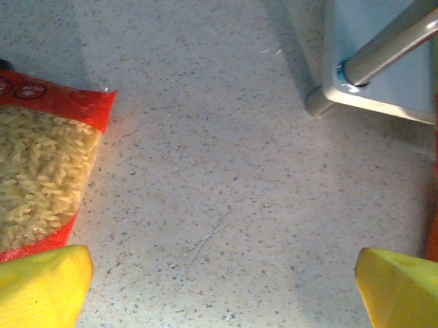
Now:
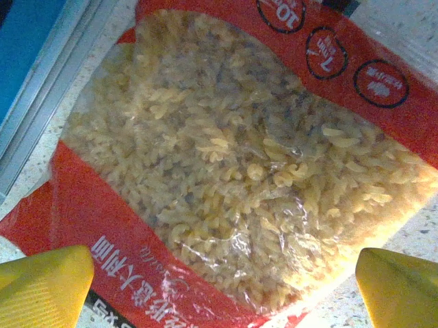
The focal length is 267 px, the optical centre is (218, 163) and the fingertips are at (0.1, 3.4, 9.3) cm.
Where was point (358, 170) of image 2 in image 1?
[25, 131]
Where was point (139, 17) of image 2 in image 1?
out of view
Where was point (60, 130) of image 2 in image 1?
out of view
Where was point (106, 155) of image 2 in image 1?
out of view
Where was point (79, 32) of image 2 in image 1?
out of view
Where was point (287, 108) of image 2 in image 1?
out of view
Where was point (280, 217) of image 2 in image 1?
out of view
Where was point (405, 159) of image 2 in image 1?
[55, 120]
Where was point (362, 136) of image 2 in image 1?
[21, 114]
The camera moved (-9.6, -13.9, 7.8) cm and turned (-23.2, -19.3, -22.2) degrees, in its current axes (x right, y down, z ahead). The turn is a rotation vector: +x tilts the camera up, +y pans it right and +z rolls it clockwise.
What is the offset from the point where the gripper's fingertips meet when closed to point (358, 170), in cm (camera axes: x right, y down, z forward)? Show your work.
Match in image 1: (25, 131)
Lens distortion: small
With the camera's turn undone = (25, 131) rotated by (23.2, 19.3, 22.2) degrees = (162, -33)
Shift in y = -33 - 170 = -203 px
Pixels from centre = -33 - 163 = -196 px
Depth = (focal length × move down - pixels from centre × move ahead) / shift = (267 × (-13.9) - (-196) × 7.8) / (-203) = (-3711.3 - (-1528.8)) / (-203) = -2182.5 / (-203) = 10.8 cm
Right of the camera = (x - centre x) × depth / focal length = (358 - 218) × 10.8 / 267 = 5.7 cm
Down from the camera = (y - centre y) × depth / focal length = (170 - 163) × 10.8 / 267 = 0.3 cm
From the fingertips = (right, down, depth) - fingertips = (5.7, 0.3, 10.8) - (0.1, 3.4, 9.3) = (5.6, -3.1, 1.5) cm
Between the fingers? no
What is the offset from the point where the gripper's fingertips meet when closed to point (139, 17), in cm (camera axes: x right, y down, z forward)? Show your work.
Match in image 1: out of view, so can't triangulate
Depth ≈ 12.2 cm
Right of the camera ≈ -3.7 cm
Down from the camera ≈ -6.8 cm
From the fingertips = (right, down, depth) - fingertips = (-3.7, -6.8, 12.2) - (0.1, 3.4, 9.3) = (-3.8, -10.2, 2.9) cm
Between the fingers? no
